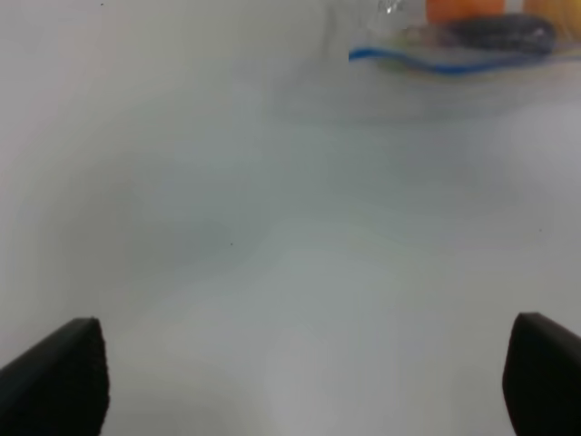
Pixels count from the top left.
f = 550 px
The point at (x=315, y=232) sits 13 inches from the camera.
The point at (x=538, y=210) appears at a camera distance of 14 inches.
The point at (x=460, y=262) is at a depth of 13 inches.
As for the point at (x=412, y=297) and the point at (x=86, y=29), the farther away is the point at (x=86, y=29).
The camera depth at the point at (x=74, y=95) is 15 inches.
Measured from the camera, the point at (x=459, y=135) is 15 inches away.
